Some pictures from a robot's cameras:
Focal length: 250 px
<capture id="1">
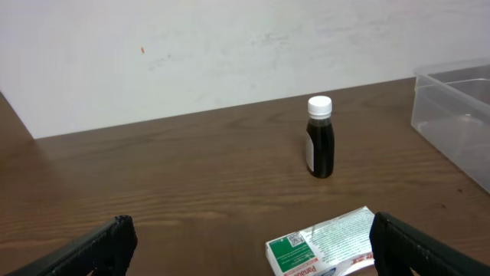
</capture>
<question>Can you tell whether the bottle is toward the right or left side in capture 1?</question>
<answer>right</answer>
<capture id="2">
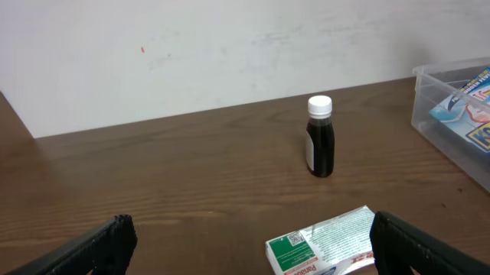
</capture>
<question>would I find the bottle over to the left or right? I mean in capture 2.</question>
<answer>right</answer>
